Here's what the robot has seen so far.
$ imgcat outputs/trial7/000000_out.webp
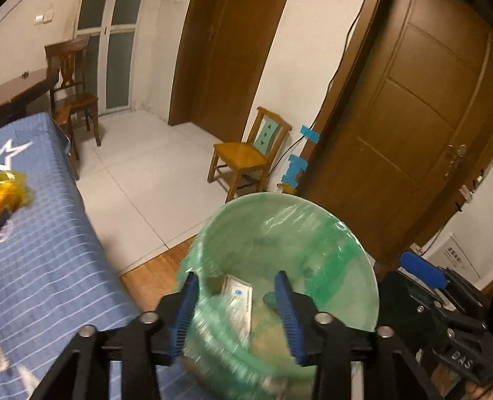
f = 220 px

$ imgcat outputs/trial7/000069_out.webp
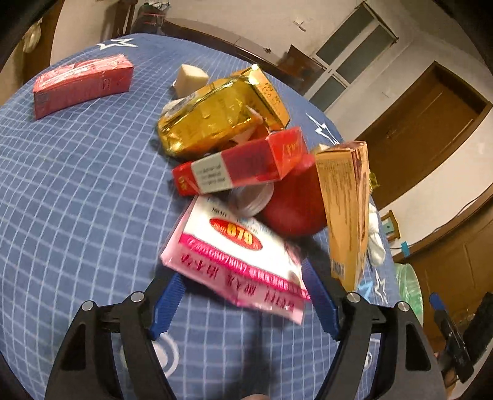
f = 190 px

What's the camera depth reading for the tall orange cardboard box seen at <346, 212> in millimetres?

117 millimetres.

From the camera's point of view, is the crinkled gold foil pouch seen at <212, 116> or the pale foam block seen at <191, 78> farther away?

The pale foam block.

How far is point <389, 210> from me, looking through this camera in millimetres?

1250 millimetres.

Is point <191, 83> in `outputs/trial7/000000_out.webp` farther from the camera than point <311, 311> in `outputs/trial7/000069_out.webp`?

Yep.

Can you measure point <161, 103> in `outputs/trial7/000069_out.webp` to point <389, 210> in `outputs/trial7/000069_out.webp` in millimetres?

1677 millimetres.

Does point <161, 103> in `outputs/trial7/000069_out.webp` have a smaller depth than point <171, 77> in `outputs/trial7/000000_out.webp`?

Yep.

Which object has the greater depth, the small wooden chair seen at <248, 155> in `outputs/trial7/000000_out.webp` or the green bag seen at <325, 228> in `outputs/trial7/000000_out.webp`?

The small wooden chair.

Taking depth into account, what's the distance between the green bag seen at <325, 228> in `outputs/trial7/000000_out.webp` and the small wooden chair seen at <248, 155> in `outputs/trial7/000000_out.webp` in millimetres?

990 millimetres.

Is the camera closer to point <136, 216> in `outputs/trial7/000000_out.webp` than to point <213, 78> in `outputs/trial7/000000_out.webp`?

Yep.

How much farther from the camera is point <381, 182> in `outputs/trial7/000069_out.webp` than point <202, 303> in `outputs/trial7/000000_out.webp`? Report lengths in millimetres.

1395 millimetres.

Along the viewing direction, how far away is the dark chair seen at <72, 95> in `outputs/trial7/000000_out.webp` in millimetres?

1203 millimetres.

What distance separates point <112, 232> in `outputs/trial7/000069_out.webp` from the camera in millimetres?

100 millimetres.

